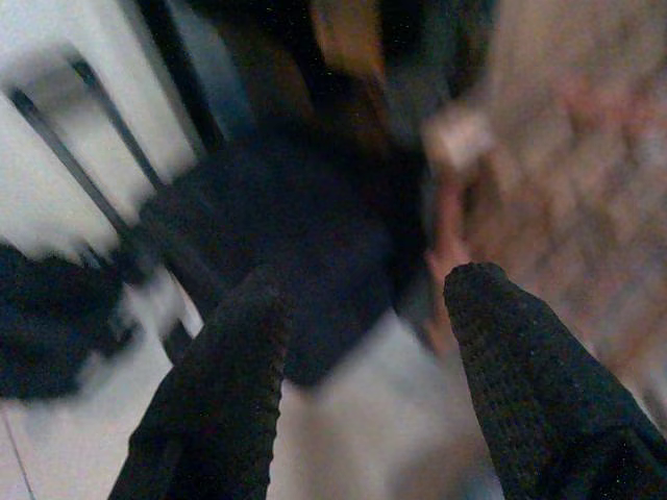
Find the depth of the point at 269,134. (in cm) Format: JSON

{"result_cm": 78.6}

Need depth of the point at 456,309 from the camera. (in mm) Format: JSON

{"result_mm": 102}

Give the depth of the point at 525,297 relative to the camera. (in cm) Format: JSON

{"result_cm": 7.8}

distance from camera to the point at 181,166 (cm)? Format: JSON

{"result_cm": 75.5}

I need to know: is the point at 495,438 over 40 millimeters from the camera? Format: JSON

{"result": true}

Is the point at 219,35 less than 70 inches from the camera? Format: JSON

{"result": true}

